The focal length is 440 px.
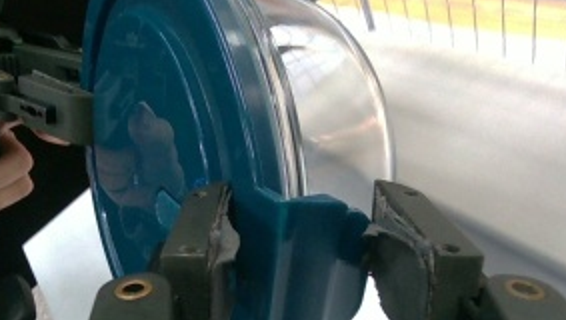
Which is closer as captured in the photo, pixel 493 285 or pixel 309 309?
pixel 493 285

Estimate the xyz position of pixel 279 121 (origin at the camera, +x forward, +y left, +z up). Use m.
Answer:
(0.097, 0.001, 0.008)

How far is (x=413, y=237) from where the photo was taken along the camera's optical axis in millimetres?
79

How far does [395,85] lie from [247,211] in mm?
363

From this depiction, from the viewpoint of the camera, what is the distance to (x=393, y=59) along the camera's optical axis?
452 millimetres

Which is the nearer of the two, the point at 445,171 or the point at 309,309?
the point at 309,309

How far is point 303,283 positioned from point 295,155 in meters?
0.028

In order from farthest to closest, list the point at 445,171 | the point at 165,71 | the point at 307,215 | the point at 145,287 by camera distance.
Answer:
the point at 445,171 > the point at 165,71 > the point at 307,215 > the point at 145,287

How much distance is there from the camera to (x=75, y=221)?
1.660ft

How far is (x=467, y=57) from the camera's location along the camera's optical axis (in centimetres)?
41.0

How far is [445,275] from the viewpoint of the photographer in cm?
7.1

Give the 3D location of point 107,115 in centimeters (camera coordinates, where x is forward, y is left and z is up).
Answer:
(18.4, 7.5, 1.9)

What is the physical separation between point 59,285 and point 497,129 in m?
0.445

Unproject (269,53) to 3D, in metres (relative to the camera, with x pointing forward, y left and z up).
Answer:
(0.101, 0.003, 0.024)

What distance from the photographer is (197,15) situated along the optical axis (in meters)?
0.102

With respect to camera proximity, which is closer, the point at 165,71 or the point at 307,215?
the point at 307,215

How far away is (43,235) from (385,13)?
0.491 metres

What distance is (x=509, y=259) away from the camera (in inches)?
11.40

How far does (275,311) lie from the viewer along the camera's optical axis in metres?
0.089

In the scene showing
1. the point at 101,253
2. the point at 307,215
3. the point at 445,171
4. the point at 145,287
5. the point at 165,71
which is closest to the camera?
the point at 145,287

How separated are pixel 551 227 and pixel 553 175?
42 mm

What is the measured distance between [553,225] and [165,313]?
290mm

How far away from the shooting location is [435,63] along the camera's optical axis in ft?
1.384
